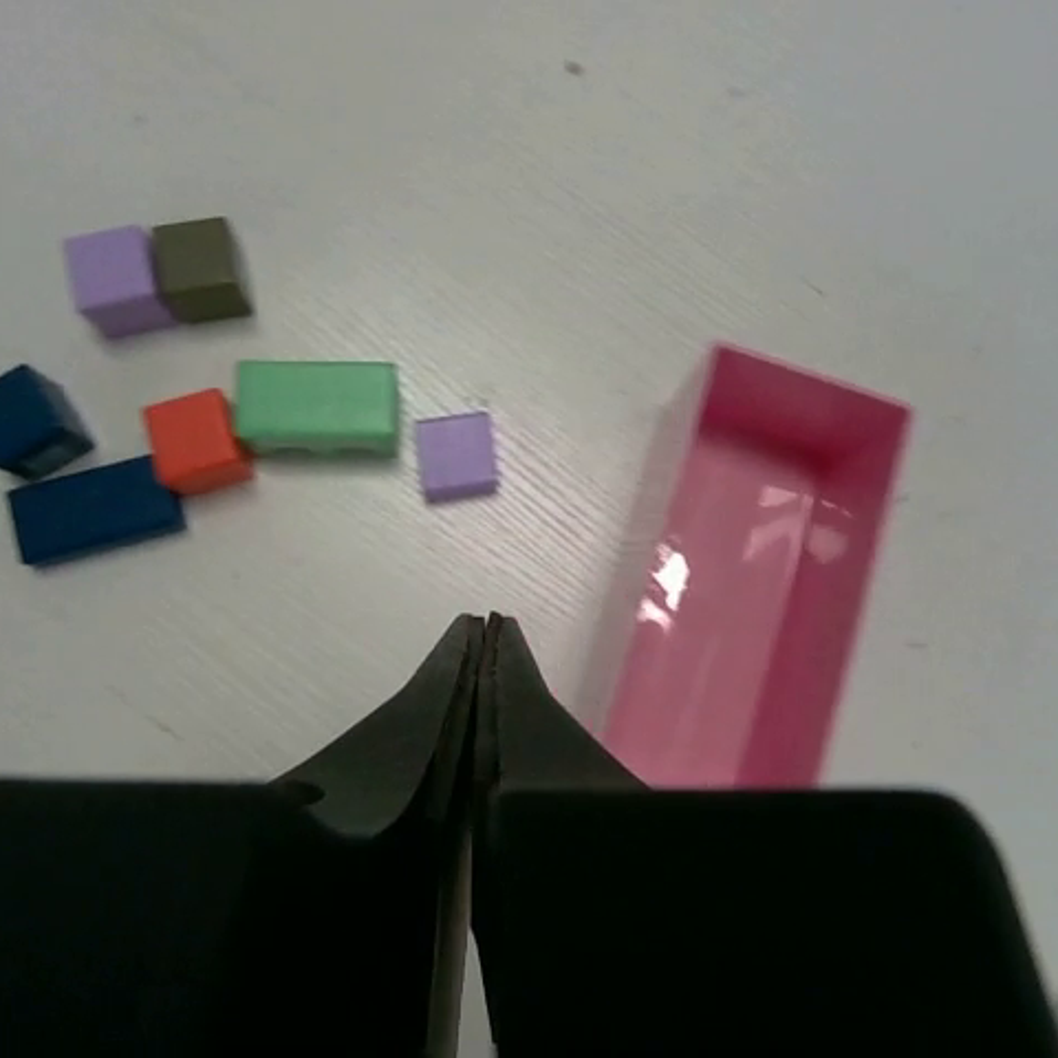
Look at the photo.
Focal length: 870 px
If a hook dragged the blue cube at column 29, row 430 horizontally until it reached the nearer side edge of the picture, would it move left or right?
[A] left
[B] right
[A]
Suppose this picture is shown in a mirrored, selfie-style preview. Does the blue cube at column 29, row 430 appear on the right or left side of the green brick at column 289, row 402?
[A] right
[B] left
[A]
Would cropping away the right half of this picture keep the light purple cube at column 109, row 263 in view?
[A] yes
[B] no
[A]
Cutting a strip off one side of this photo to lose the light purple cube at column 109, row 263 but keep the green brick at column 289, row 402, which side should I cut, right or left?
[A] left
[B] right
[A]
